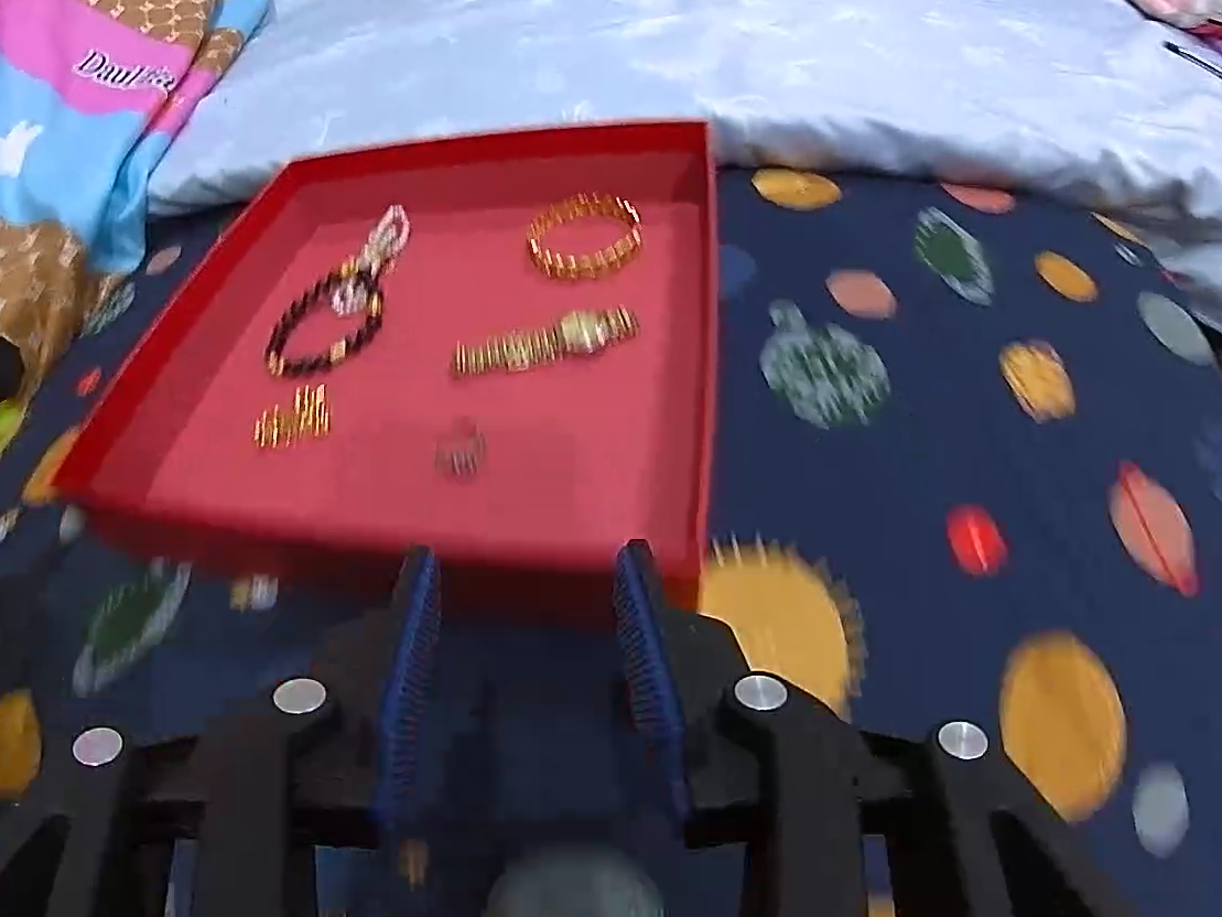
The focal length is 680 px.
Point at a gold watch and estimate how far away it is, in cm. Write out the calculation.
Position in the image: (586, 331)
Endpoints: (454, 362), (636, 321)
Size in the image = sqrt((636 - 454)^2 + (362 - 321)^2) = 187 px
Actual size ≈ 7.8 cm
Distance = focal length * actual size / size in the image = 680 * 7.8 / 187 = 28.4 cm
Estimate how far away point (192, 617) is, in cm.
22.7
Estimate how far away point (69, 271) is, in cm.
38.5
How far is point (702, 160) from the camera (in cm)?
31.5
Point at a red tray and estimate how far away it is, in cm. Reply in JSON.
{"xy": [598, 450], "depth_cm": 24.6}
